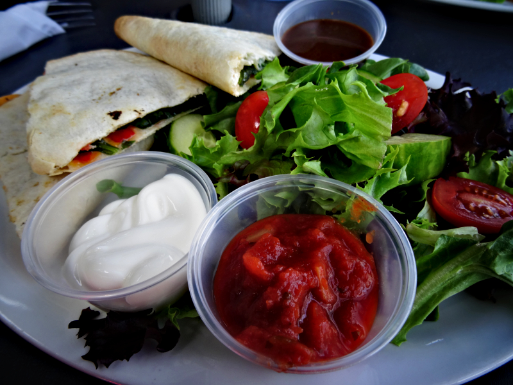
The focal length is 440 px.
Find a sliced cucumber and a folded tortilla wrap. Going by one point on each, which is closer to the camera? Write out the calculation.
Sliced cucumber: pixel (420, 154), depth ≈ 16.8 cm
Folded tortilla wrap: pixel (102, 106), depth ≈ 20.2 cm
Comparison: 16.8 < 20.2
Closer: sliced cucumber
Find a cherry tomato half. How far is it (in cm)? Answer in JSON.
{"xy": [405, 99], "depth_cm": 18.0}
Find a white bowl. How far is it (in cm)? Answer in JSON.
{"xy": [84, 207], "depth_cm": 17.2}
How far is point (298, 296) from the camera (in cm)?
12.5
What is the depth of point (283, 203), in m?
0.15
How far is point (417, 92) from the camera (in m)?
0.18
